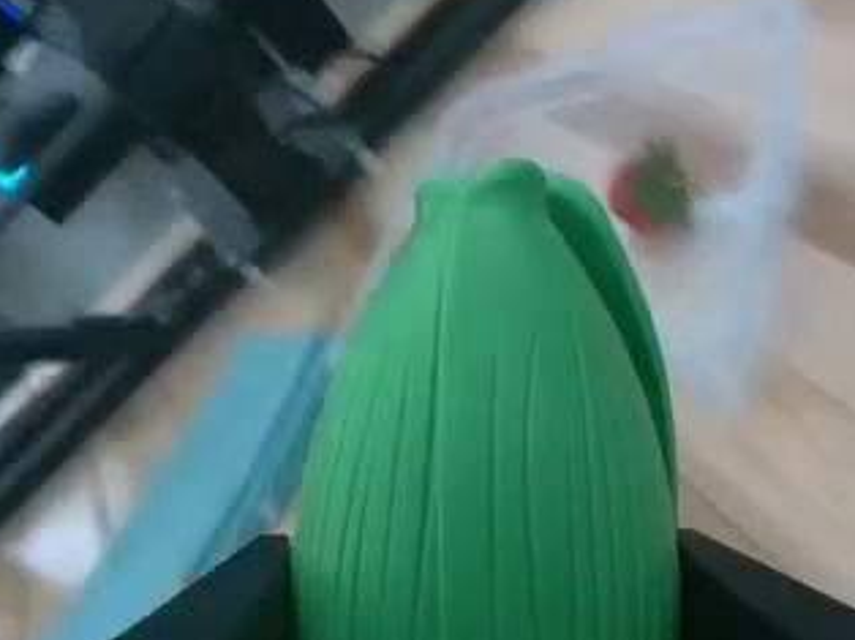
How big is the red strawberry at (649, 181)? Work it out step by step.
Real span ≈ 3.6 cm
Opposite edges: (649, 145), (649, 232)
Span in the image = 232 - 145 = 87 px
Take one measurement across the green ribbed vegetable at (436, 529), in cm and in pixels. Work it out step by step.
Real span ≈ 3.9 cm
Opposite edges: (298, 529), (673, 529)
Span in the image = 673 - 298 = 375 px
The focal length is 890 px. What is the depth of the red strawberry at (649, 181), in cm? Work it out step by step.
Distance from the camera = focal length × real span / span in the image = 890 × 3.6 / 87 = 36.8 cm
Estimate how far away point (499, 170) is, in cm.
9.8
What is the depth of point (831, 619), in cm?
7.9
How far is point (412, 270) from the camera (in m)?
0.095
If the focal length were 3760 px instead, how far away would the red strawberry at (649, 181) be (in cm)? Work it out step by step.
Distance from the camera = focal length × real span / span in the image = 3760 × 3.6 / 87 = 155.6 cm
